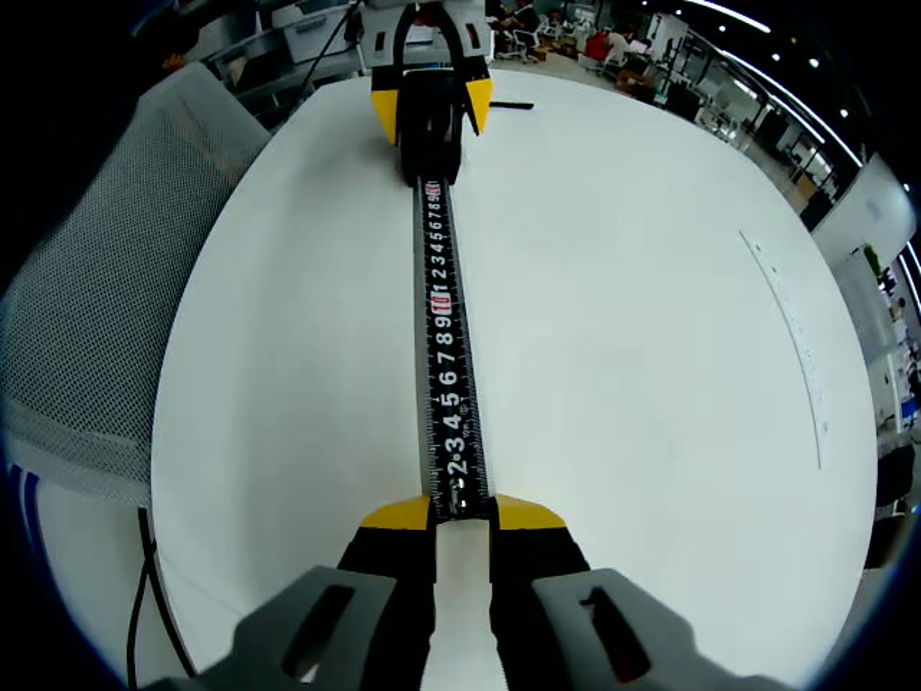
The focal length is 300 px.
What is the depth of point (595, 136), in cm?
27.1
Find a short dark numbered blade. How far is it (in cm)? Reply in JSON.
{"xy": [458, 490], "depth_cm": 11.5}
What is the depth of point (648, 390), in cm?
15.0
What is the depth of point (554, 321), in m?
0.16
